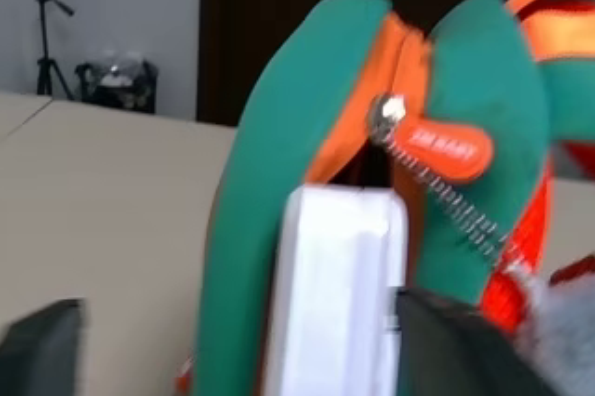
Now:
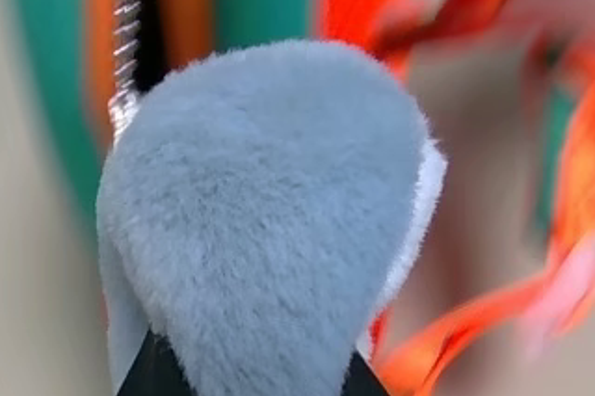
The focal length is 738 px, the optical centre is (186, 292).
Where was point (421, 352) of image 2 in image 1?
out of view
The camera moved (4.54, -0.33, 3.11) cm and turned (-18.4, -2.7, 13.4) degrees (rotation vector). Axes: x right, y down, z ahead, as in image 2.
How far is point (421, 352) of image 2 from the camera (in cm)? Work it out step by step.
Same point in image 1: out of view, so can't triangulate
Depth by eye ≈ 24.1 cm
